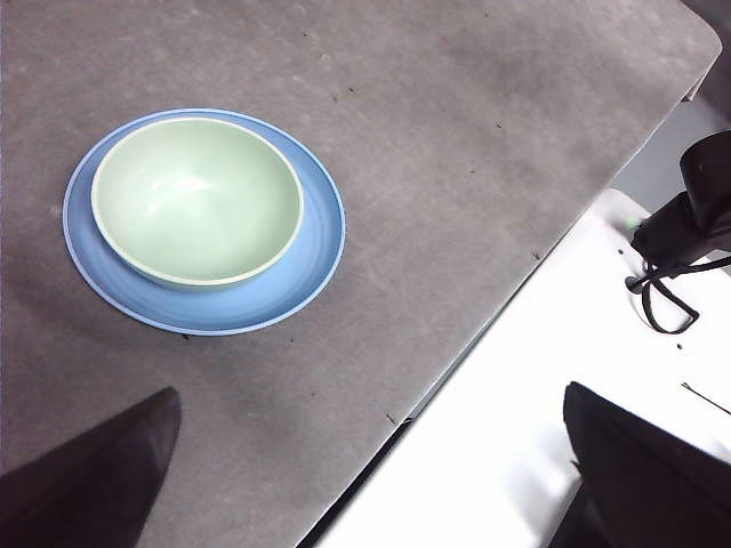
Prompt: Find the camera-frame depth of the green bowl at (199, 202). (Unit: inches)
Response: 16.1 in.

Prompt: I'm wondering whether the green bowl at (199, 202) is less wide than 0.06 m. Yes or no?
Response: No.

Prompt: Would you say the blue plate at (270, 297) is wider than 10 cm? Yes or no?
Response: Yes.

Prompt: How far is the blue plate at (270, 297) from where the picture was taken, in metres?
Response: 0.390 m.

